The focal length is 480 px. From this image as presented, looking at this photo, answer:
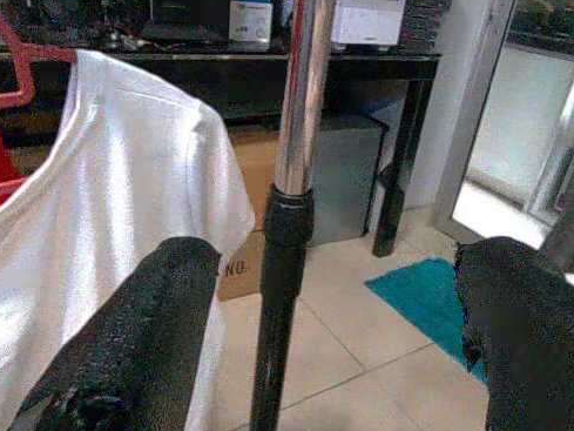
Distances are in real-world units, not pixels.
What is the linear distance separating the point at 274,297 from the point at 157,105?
0.532 ft

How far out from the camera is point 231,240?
443mm

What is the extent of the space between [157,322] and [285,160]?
204 mm

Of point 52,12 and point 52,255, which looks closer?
point 52,255

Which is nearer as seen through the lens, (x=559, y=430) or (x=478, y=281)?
(x=559, y=430)

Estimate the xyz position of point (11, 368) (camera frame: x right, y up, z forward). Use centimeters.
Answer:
(-18.8, -10.4, 33.3)

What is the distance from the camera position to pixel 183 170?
37.9 centimetres

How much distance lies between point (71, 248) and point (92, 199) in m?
0.037

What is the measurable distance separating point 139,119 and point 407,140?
1213 mm

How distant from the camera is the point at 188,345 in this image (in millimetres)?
83

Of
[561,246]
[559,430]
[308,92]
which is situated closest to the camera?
[559,430]

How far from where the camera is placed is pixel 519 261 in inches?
3.39

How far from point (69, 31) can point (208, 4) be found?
27.8 cm

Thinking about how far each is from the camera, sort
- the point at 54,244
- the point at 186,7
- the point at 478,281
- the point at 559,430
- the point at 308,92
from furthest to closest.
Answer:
the point at 186,7 → the point at 54,244 → the point at 308,92 → the point at 478,281 → the point at 559,430

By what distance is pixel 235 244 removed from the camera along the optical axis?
452mm

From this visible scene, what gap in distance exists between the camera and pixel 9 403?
1.121 ft

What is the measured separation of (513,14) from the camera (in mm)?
1451

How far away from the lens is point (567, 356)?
0.065m

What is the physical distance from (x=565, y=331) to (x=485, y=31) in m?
1.646

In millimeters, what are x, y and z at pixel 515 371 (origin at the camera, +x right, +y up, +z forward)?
(37, -25, 77)

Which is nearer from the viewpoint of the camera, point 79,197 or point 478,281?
point 478,281

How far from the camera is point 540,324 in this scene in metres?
0.072

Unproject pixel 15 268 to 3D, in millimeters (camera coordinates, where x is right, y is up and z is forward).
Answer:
(-173, -34, 311)
